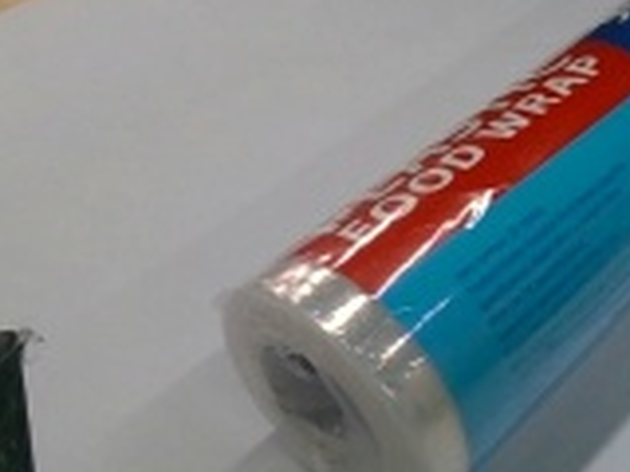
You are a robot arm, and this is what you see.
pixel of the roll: [592, 178]
